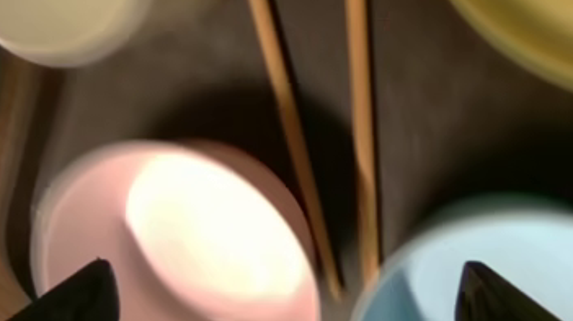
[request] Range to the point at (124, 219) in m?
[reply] 0.251
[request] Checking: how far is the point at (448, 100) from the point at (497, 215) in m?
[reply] 0.047
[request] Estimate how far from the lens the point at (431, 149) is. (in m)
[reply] 0.214
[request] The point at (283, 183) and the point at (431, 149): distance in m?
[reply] 0.064
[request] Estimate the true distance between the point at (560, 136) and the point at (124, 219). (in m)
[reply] 0.190
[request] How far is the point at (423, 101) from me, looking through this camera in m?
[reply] 0.209
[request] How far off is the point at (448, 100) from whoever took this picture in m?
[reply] 0.207
